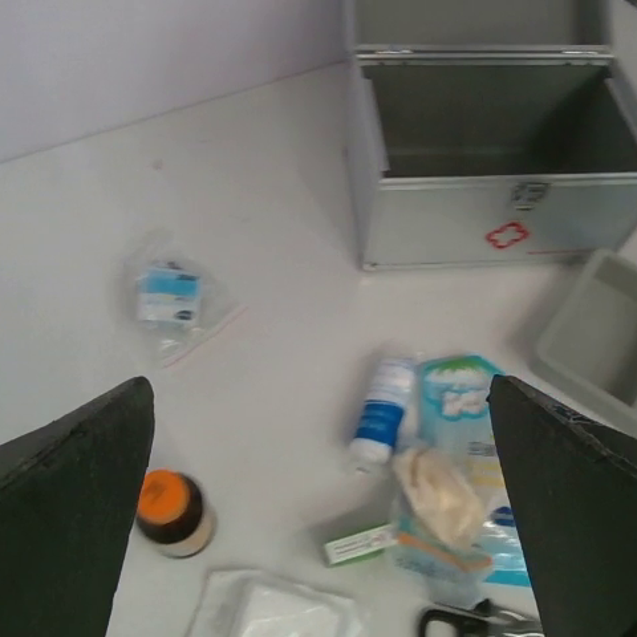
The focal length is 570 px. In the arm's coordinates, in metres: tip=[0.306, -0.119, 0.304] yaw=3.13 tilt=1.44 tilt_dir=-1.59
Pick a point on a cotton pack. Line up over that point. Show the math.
Cotton pack: at (461, 390)
Where the gripper would land: (301, 568)
Error right in the image ≈ 0.124 m
Error up in the image ≈ 0.130 m
Image right, in the arm's axes = (cos(yaw), sin(yaw)) = (cos(3.13), sin(3.13)) = (-1.000, 0.012)
Image up, in the arm's axes = (-sin(yaw), cos(yaw)) = (-0.012, -1.000)
Move = error right · image right + error up · image up = 0.124 · (-1.000, 0.012) + 0.130 · (-0.012, -1.000) = (-0.126, -0.129) m
Target = tip + move = (0.306, -0.119) + (-0.126, -0.129) = (0.180, -0.248) m
Length of the move = √((-0.126)² + (-0.129)²) = 0.180 m
Lined up before moving (within 0.02 m)? 0.180 ≥ 0.02, so no
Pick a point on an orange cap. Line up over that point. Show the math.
Orange cap: at (175, 511)
Where the gripper would land: (301, 568)
Error right in the image ≈ -0.074 m
Error up in the image ≈ 0.017 m
Image right, in the arm's axes = (cos(yaw), sin(yaw)) = (cos(3.13), sin(3.13)) = (-1.000, 0.012)
Image up, in the arm's axes = (-sin(yaw), cos(yaw)) = (-0.012, -1.000)
Move = error right · image right + error up · image up = -0.074 · (-1.000, 0.012) + 0.017 · (-0.012, -1.000) = (0.074, -0.018) m
Target = tip + move = (0.306, -0.119) + (0.074, -0.018) = (0.380, -0.137) m
Length of the move = √(0.074² + (-0.018)²) = 0.076 m
Lined up before moving (within 0.02 m)? 0.076 ≥ 0.02, so no
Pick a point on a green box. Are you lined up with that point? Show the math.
Green box: at (358, 544)
Where the gripper would land: (301, 568)
Error right in the image ≈ 0.037 m
Error up in the image ≈ 0.010 m
Image right, in the arm's axes = (cos(yaw), sin(yaw)) = (cos(3.13), sin(3.13)) = (-1.000, 0.012)
Image up, in the arm's axes = (-sin(yaw), cos(yaw)) = (-0.012, -1.000)
Move = error right · image right + error up · image up = 0.037 · (-1.000, 0.012) + 0.010 · (-0.012, -1.000) = (-0.037, -0.010) m
Target = tip + move = (0.306, -0.119) + (-0.037, -0.010) = (0.269, -0.129) m
Length of the move = √((-0.037)² + (-0.010)²) = 0.038 m
Lined up (within 0.02 m)? 0.038 ≥ 0.02, so no
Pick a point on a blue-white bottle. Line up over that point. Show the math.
Blue-white bottle: at (384, 410)
Where the gripper would land: (301, 568)
Error right in the image ≈ 0.060 m
Error up in the image ≈ 0.107 m
Image right, in the arm's axes = (cos(yaw), sin(yaw)) = (cos(3.13), sin(3.13)) = (-1.000, 0.012)
Image up, in the arm's axes = (-sin(yaw), cos(yaw)) = (-0.012, -1.000)
Move = error right · image right + error up · image up = 0.060 · (-1.000, 0.012) + 0.107 · (-0.012, -1.000) = (-0.061, -0.106) m
Target = tip + move = (0.306, -0.119) + (-0.061, -0.106) = (0.245, -0.225) m
Length of the move = √((-0.061)² + (-0.106)²) = 0.122 m
Lined up before moving (within 0.02 m)? 0.122 ≥ 0.02, so no
